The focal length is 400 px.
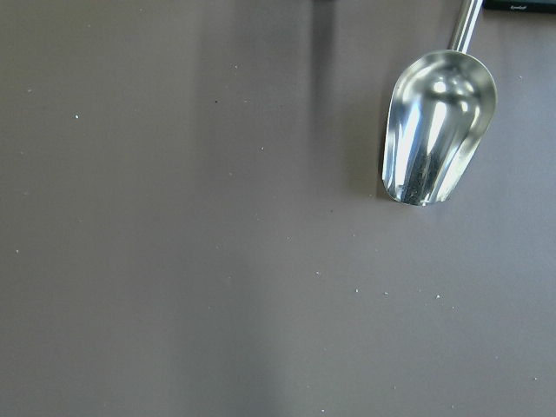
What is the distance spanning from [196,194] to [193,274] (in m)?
0.08

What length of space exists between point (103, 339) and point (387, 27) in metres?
0.43

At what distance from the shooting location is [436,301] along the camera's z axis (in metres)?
0.40

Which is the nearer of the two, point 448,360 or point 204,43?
point 448,360

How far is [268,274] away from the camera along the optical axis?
1.326 ft

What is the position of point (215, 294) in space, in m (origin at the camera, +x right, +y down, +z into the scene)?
(-0.064, 0.088, 0.404)

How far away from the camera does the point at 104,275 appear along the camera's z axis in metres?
0.41

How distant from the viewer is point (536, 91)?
0.41 meters

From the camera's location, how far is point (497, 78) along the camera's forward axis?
16.36 inches

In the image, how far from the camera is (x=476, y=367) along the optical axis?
1.282 ft

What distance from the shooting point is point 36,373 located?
1.320 ft

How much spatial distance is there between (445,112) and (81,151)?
372mm

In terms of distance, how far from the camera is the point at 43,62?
43.2 cm

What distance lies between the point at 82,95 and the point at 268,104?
19.9 cm

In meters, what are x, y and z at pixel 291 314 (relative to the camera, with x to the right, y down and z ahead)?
(0.012, 0.107, 0.400)

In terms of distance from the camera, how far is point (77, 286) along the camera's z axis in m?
0.41

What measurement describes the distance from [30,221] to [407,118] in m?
0.40

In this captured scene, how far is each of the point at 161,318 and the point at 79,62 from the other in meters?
0.28

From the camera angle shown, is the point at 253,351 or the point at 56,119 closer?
the point at 253,351

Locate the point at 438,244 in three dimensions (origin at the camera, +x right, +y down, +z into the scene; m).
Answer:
(0.159, 0.037, 0.402)

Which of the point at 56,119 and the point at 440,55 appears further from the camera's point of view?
the point at 56,119
